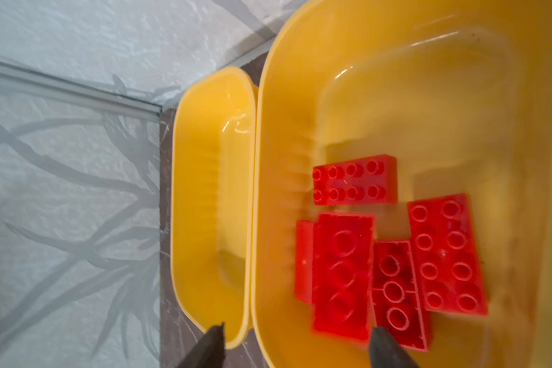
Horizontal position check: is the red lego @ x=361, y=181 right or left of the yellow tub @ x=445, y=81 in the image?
left
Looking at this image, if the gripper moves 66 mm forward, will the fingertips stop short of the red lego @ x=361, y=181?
yes
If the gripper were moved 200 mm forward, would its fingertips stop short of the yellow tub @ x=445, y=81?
no
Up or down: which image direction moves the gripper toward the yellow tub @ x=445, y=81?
up
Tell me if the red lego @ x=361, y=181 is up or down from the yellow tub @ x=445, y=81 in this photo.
down
